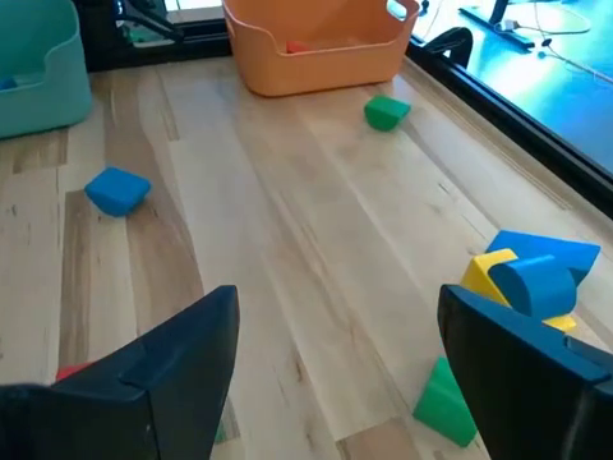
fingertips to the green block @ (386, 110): 0.325 m.
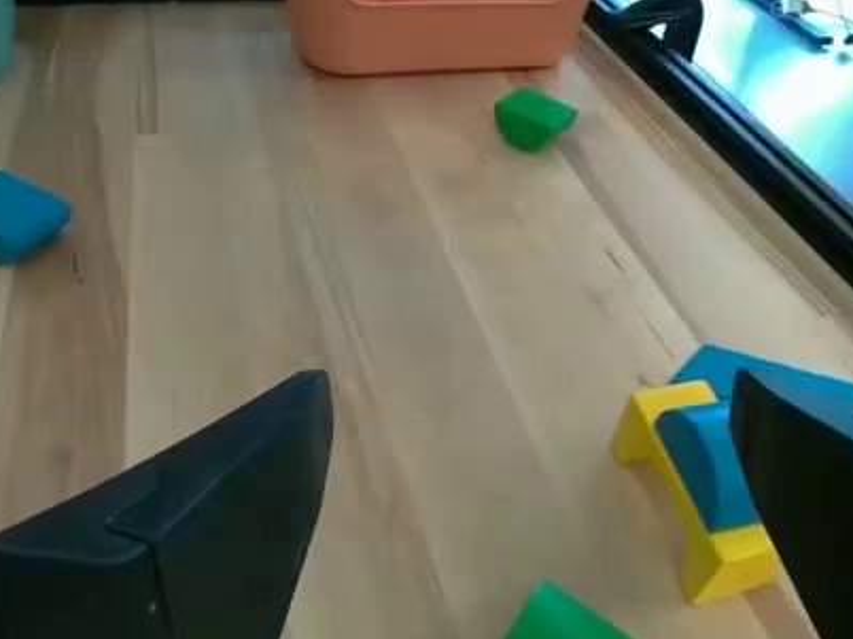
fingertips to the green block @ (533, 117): 0.284 m.
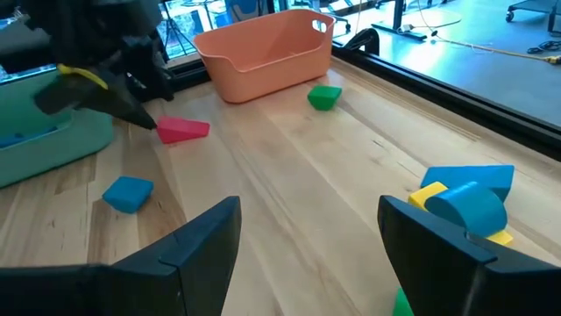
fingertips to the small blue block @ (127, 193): 0.231 m.
